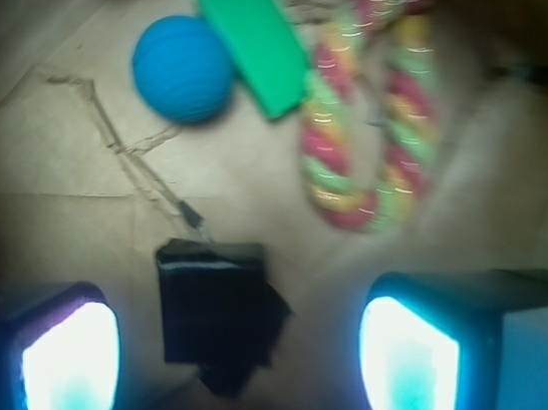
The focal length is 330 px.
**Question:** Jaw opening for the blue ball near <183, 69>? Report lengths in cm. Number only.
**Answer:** 3.9

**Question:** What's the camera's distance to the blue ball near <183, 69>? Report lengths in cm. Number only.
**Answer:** 12.6

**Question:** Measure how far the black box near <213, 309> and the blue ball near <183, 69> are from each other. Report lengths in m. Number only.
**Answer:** 0.097

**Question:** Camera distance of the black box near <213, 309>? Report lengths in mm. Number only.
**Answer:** 137

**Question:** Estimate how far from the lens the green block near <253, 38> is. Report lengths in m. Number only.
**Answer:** 0.140

